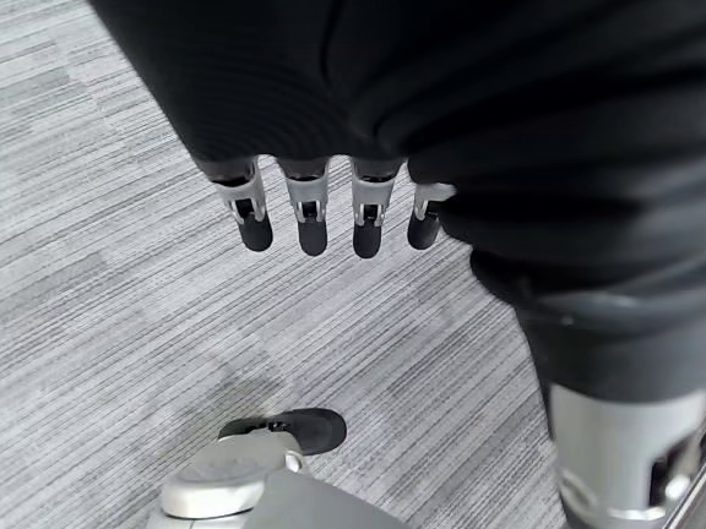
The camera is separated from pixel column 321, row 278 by 64.6 cm.
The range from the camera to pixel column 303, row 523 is 19.0 cm.
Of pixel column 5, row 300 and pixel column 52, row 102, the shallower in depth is pixel column 5, row 300.
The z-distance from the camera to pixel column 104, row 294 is 57.7 cm.
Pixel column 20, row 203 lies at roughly 59.0 cm from the camera.
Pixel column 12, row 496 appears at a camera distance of 45.8 cm.
